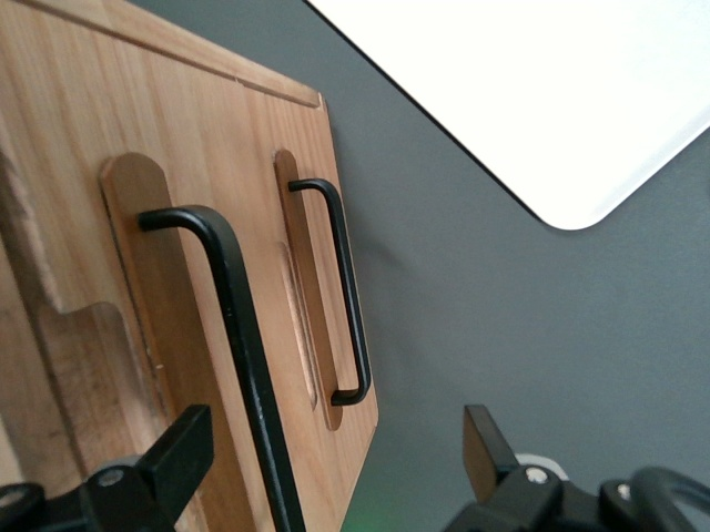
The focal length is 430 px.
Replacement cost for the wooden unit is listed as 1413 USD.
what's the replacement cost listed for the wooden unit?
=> The replacement cost is listed as 1413 USD.
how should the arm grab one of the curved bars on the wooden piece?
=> Grip around the middle, pull gently
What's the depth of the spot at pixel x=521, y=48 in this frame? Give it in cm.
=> 34.9
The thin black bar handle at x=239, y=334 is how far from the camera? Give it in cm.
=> 15.5
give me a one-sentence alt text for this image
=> Two black bar handles on a light wooden panel, seen at an angle against a grey surface.
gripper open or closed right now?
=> Open, jaws wide apart
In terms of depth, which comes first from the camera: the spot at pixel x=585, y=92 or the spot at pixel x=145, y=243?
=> spot at pixel x=145, y=243
